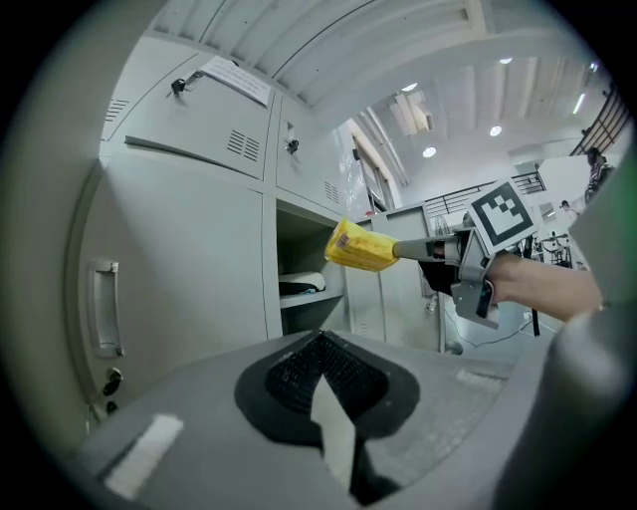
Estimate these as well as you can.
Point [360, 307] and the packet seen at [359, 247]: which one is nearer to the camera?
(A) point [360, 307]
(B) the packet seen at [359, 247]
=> B
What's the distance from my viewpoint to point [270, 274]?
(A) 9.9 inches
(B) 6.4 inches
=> A
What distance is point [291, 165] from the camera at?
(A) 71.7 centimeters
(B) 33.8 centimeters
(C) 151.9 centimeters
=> B
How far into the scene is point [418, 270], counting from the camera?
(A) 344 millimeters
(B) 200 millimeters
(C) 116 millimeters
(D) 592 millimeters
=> A
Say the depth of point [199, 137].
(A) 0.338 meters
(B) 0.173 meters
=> B
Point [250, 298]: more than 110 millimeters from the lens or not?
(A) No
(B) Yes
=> B
